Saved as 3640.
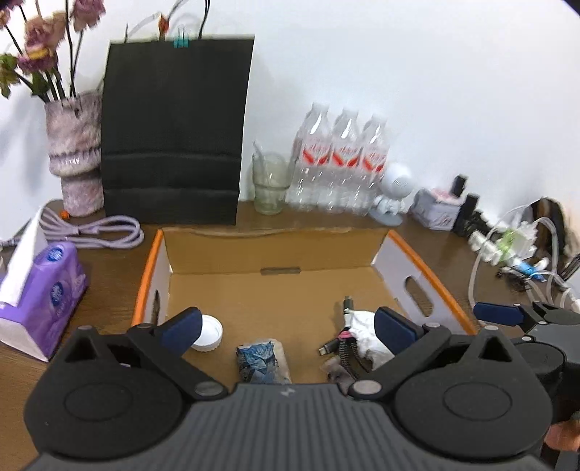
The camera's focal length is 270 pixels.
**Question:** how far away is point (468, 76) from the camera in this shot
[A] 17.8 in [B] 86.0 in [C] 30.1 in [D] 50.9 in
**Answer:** [A] 17.8 in

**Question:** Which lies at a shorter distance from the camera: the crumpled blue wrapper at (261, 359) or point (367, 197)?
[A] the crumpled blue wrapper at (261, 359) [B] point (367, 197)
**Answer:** [A] the crumpled blue wrapper at (261, 359)

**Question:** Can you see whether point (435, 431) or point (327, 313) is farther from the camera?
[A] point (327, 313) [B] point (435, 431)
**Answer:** [A] point (327, 313)

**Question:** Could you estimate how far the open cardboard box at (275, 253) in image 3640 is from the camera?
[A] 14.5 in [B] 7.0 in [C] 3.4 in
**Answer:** [A] 14.5 in

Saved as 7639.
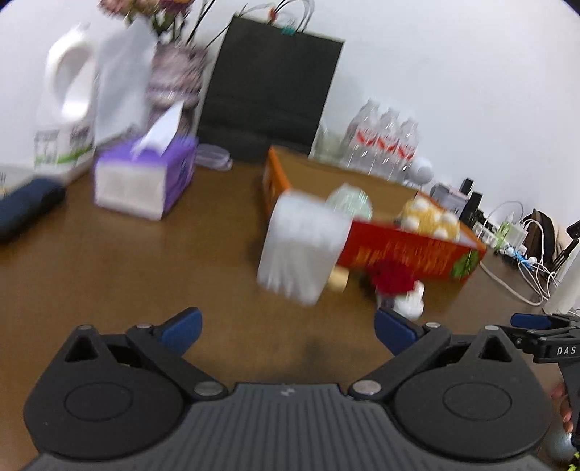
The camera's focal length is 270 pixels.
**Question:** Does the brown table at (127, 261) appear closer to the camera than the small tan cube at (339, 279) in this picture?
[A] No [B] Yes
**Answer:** [B] Yes

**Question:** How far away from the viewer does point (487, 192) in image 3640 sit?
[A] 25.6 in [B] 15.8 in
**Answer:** [A] 25.6 in

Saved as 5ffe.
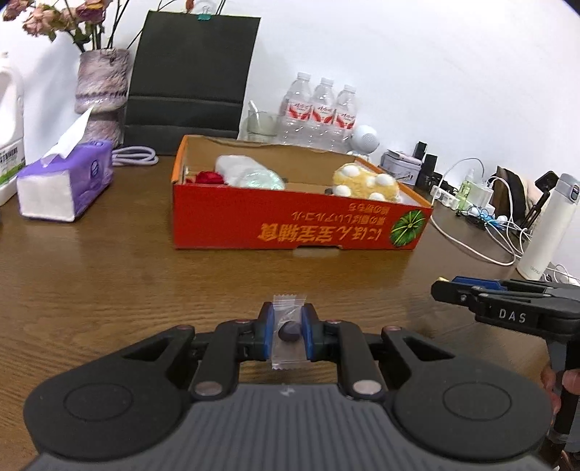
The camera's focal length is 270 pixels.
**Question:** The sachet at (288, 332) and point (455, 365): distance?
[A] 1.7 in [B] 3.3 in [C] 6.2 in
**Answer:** [B] 3.3 in

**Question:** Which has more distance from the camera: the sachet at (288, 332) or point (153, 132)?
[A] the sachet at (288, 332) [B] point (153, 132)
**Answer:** [B] point (153, 132)

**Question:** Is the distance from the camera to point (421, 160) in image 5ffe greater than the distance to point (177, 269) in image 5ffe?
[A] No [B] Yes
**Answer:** [B] Yes

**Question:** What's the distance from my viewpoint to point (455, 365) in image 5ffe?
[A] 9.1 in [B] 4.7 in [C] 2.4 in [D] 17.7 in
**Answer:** [C] 2.4 in

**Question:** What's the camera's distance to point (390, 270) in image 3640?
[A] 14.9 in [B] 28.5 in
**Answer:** [A] 14.9 in

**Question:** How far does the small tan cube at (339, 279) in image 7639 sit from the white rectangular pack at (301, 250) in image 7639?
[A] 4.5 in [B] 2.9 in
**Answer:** [B] 2.9 in

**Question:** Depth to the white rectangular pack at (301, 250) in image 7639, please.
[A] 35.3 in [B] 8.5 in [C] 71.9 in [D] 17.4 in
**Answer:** [B] 8.5 in

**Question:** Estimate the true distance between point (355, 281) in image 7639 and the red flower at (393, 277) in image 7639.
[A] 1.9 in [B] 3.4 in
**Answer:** [A] 1.9 in

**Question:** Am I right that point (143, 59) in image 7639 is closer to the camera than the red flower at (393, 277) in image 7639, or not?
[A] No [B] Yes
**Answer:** [A] No

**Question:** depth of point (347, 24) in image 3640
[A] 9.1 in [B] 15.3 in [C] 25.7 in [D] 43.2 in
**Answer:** [B] 15.3 in

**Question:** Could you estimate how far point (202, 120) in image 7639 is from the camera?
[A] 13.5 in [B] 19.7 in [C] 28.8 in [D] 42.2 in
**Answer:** [B] 19.7 in

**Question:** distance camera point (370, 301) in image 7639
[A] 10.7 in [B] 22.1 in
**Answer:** [A] 10.7 in

